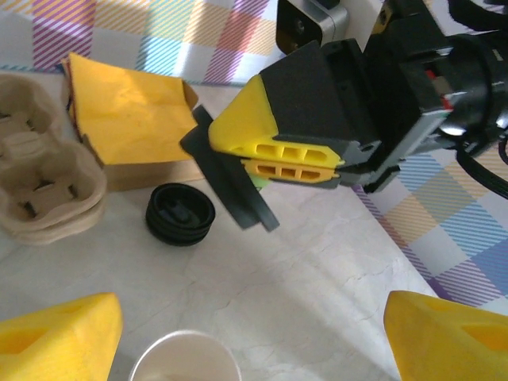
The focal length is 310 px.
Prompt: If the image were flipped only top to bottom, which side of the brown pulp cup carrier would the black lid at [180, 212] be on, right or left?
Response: Right.

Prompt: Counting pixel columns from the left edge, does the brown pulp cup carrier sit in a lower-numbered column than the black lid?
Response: Yes.

